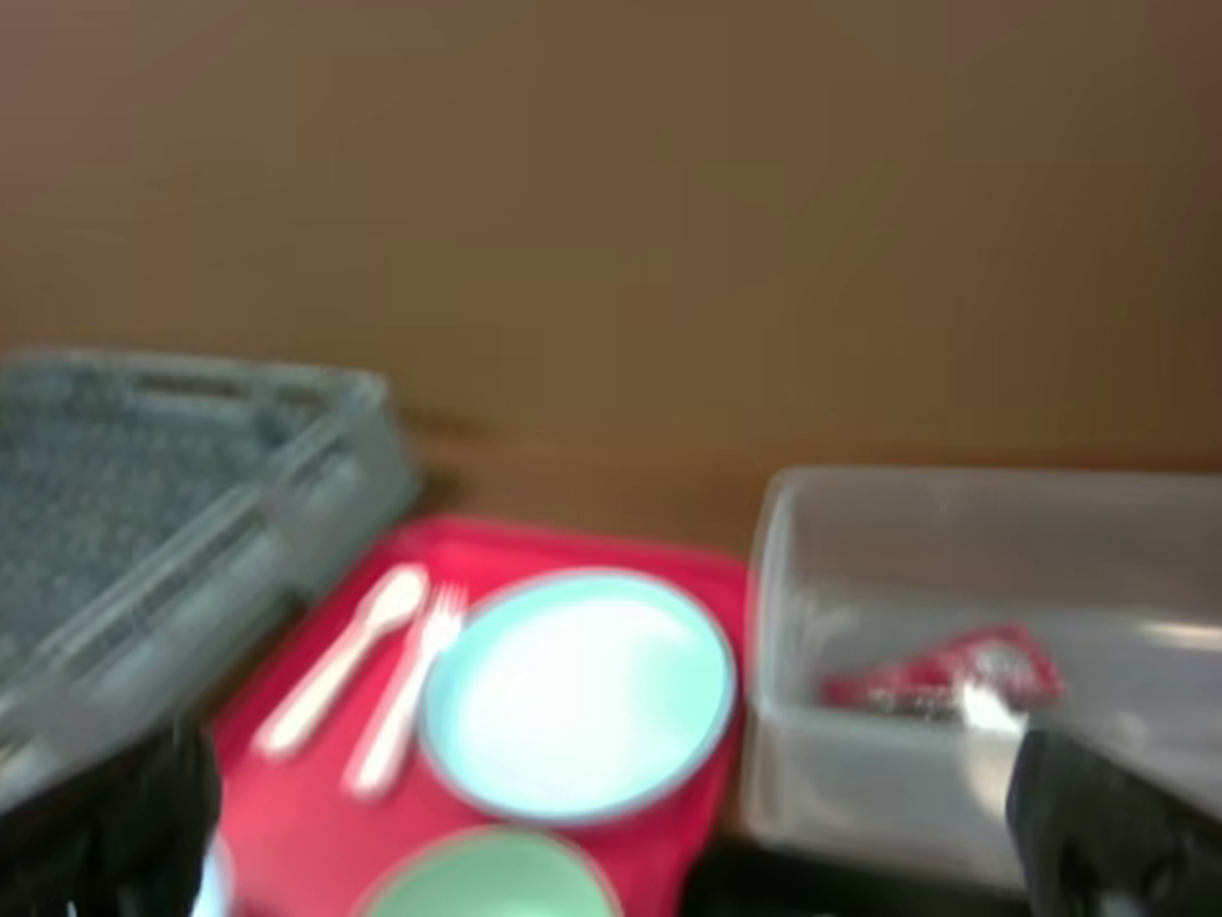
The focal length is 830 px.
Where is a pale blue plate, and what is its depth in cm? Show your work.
Pixel: (579, 696)
Endpoints: (426, 697), (731, 697)
Apparent size = 731 - 426 = 305 px
Physical size ≈ 18.1 cm
Distance = focal length × physical size / apparent size = 830 × 18.1 / 305 = 49.3 cm
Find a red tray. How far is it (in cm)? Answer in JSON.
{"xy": [319, 844], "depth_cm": 43.8}
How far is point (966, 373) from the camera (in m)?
0.629
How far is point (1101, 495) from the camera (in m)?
0.446
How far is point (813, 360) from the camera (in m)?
0.653
